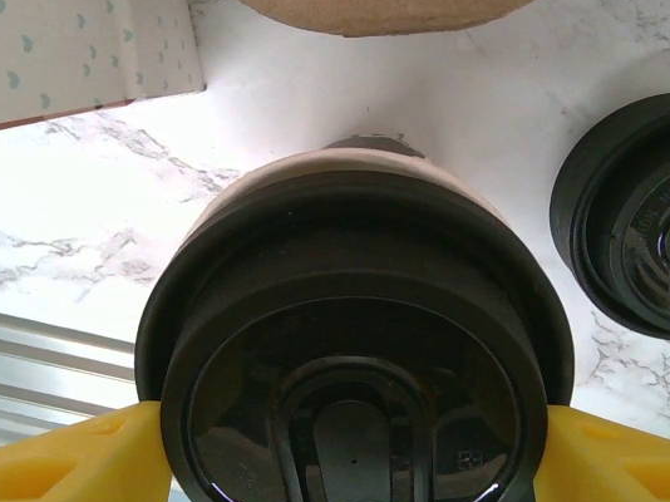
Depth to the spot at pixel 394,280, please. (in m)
0.074 m.
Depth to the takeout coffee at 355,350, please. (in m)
0.080 m.
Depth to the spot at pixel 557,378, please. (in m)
0.097 m.
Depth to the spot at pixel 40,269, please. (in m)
0.249 m.
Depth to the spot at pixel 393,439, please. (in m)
0.084 m.
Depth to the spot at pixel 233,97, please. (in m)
0.207 m.
